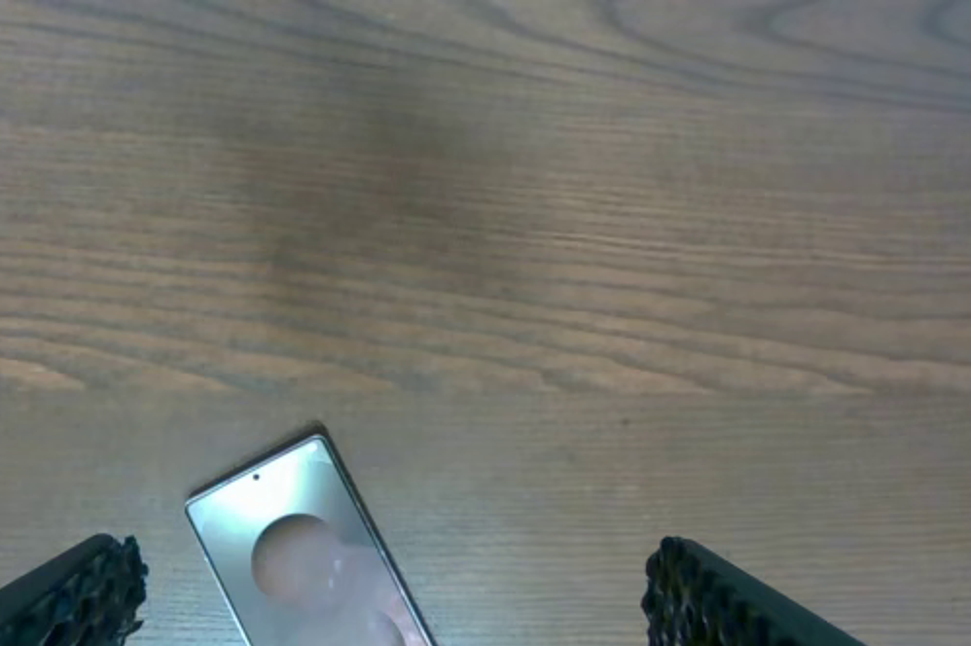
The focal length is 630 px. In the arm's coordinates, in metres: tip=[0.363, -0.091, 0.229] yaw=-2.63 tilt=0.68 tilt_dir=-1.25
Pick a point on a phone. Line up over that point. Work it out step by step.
Phone: pixel (327, 619)
Going straight down, the gripper lands at: (324, 511)
Gap right in the picture ~ 0.004 m
Gap up in the picture ~ -0.053 m
Picture right, in the arm's axes = (cos(yaw), sin(yaw)) = (cos(-2.63), sin(-2.63)) = (-0.872, -0.490)
Picture up, in the arm's axes = (-sin(yaw), cos(yaw)) = (0.490, -0.872)
Move = gap right * picture right + gap up * picture up = 0.004 * (-0.872, -0.490) + (-0.053) * (0.490, -0.872) = (-0.029, 0.044) m
Goal = tip + move = (0.363, -0.091) + (-0.029, 0.044) = (0.334, -0.047) m
Distance to move = sqrt((-0.029)**2 + 0.044**2) = 0.053 m
Lined up already (within 0.02 m)? 0.053 >= 0.02, so no
